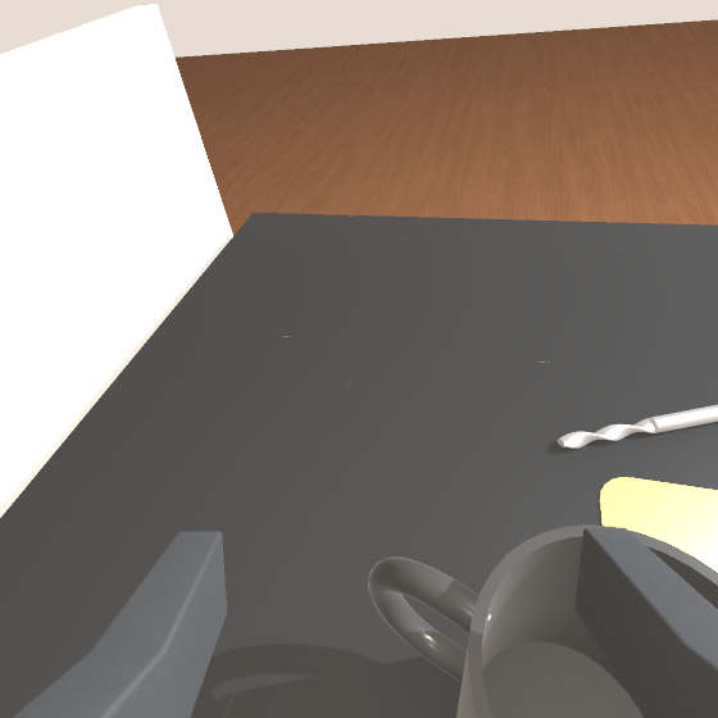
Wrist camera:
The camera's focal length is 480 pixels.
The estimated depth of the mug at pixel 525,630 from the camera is 6.9 inches.
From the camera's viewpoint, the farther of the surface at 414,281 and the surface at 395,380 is the surface at 414,281.
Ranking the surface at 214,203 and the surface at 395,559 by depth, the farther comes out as the surface at 214,203.
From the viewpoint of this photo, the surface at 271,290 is 15.2 inches away.
